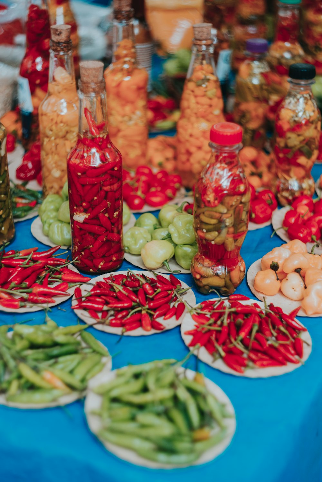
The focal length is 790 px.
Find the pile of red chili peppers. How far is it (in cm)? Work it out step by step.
Pixel: (247, 334)
Edge pixels: (195, 323), (302, 344)
Size in pixels = sqrt((302 - 195)^2 + (344 - 323)^2) = 109 px
Physical size: about 10.3 cm
Depth = focal length * physical size / size in pixels = 790 * 10.3 / 109 = 74.7 cm
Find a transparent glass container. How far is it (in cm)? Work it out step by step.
Pixel: (94, 181)
Edge pixels: (90, 60), (99, 272)
Size in pixels = sqrt((99 - 90)^2 + (272 - 60)^2) = 212 px
Physical size: about 21.5 cm
Depth = focal length * physical size / size in pixels = 790 * 21.5 / 212 = 80.1 cm
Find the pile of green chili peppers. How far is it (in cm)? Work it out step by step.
Pixel: (160, 412)
Edge pixels: (95, 392), (226, 432)
Size in pixels = sqrt((226 - 95)^2 + (432 - 392)^2) = 137 px
Physical size: about 11.4 cm
Depth = focal length * physical size / size in pixels = 790 * 11.4 / 137 = 65.7 cm
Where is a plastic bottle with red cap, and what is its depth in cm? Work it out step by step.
Pixel: (221, 213)
Edge pixels: (217, 290), (226, 122)
Size in pixels = sqrt((226 - 217)^2 + (290 - 122)^2) = 168 px
Physical size: about 16.6 cm
Depth = focal length * physical size / size in pixels = 790 * 16.6 / 168 = 78.1 cm
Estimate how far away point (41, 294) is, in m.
0.80
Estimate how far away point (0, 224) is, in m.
0.88
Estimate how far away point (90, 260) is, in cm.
83.5
